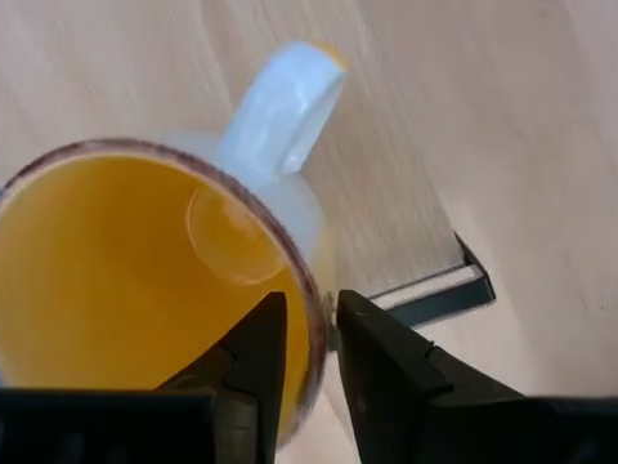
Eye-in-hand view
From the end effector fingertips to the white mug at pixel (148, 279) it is 7.2 cm.
